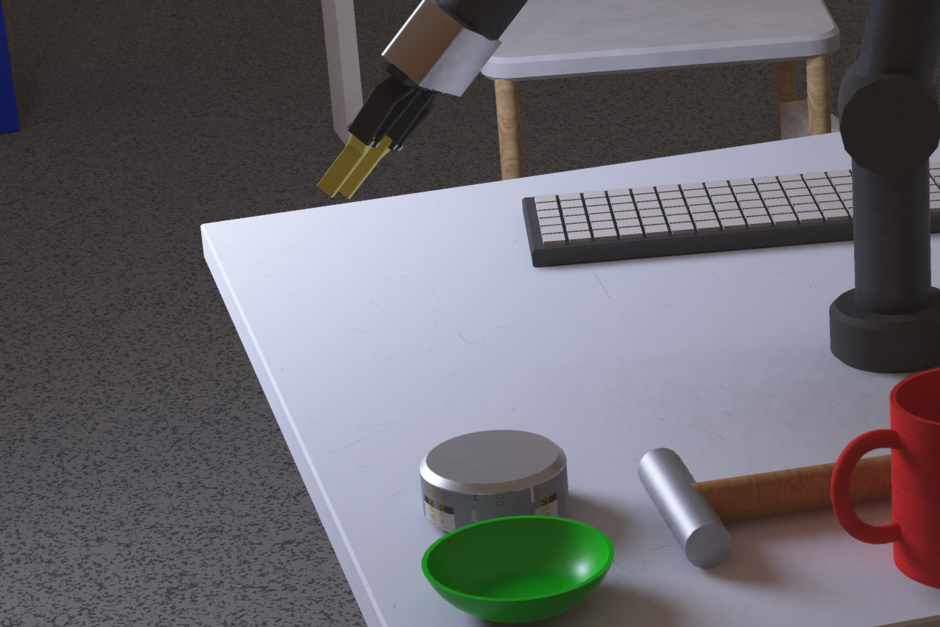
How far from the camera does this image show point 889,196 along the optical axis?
1.630 metres

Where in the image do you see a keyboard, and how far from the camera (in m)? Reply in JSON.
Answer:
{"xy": [697, 217], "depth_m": 1.927}

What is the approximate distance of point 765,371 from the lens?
1.677 metres

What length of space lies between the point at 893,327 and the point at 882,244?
5.3 centimetres

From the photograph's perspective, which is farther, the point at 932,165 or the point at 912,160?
the point at 932,165

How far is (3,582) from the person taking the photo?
293.3cm

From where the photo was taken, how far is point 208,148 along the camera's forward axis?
4513 mm

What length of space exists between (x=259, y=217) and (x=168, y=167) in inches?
94.09

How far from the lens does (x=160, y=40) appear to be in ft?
17.311

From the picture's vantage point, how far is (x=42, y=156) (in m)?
4.551

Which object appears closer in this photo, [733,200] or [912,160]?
[912,160]

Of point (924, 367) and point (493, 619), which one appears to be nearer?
point (493, 619)

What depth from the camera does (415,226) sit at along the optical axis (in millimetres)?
2013

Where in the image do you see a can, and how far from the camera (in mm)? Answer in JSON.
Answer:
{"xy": [493, 478], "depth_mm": 1466}

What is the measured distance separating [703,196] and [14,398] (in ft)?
5.574

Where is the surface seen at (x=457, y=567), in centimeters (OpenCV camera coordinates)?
(-0.7, 13.9, 141.2)

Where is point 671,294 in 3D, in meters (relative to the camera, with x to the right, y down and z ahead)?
(0.142, -0.014, 1.827)

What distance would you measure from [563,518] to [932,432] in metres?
0.212

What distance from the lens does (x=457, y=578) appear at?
4.615ft
